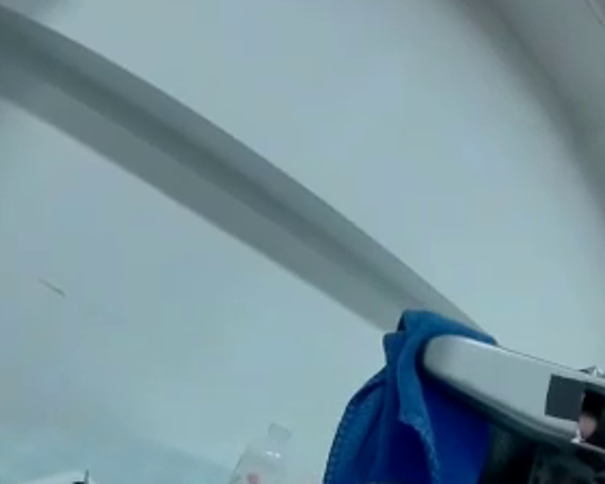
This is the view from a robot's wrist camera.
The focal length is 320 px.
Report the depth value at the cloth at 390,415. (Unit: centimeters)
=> 12 centimeters
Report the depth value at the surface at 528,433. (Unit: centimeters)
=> 10 centimeters
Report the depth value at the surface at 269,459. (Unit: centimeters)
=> 42 centimeters
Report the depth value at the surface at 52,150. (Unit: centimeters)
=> 76 centimeters
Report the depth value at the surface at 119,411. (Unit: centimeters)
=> 68 centimeters
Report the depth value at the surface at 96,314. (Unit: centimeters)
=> 72 centimeters
